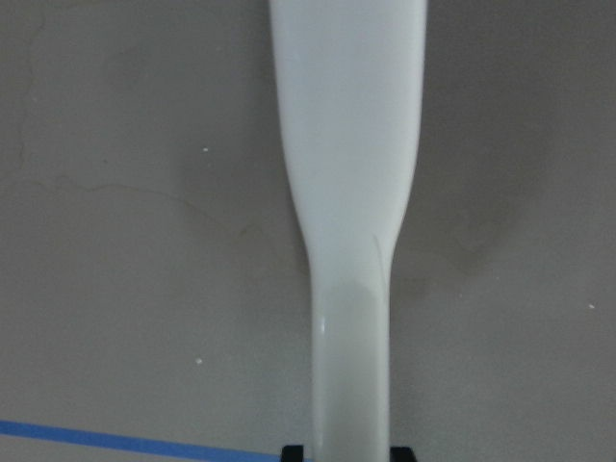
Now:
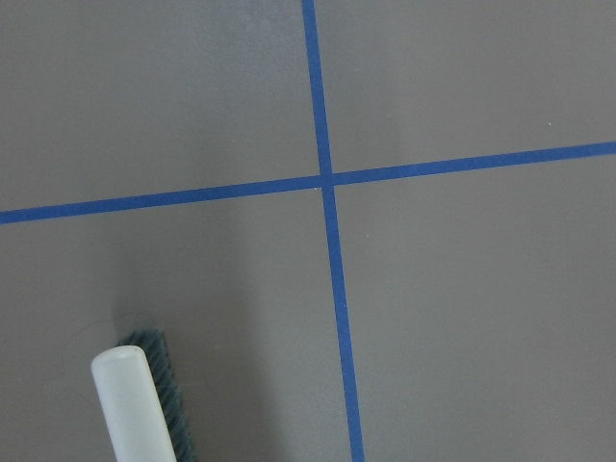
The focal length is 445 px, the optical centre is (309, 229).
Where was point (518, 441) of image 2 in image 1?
out of view
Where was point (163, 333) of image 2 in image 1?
out of view
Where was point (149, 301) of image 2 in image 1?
out of view
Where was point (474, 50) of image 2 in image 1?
out of view
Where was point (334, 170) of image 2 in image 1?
out of view
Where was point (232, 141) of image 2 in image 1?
out of view
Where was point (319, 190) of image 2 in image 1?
out of view
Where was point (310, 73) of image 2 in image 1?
out of view
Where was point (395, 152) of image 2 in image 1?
out of view
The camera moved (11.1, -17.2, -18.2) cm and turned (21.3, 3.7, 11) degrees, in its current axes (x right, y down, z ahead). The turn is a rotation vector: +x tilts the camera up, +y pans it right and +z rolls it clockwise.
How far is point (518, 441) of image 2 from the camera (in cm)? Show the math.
Match in image 1: out of view, so can't triangulate
Depth ~ 36.0 cm
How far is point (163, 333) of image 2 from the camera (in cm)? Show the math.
Match in image 1: out of view, so can't triangulate
Depth ~ 35.9 cm
